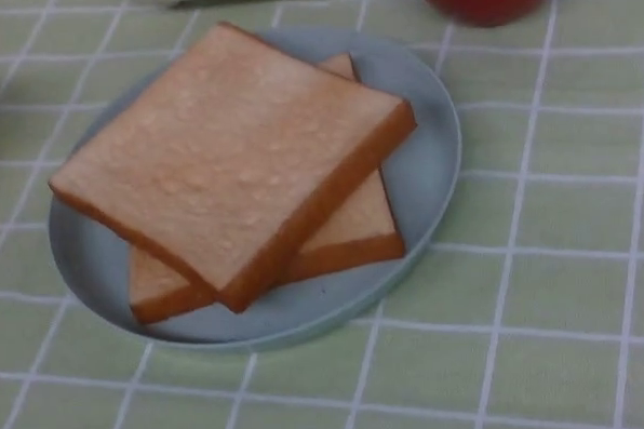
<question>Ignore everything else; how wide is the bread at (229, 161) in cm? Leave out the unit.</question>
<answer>11.1</answer>
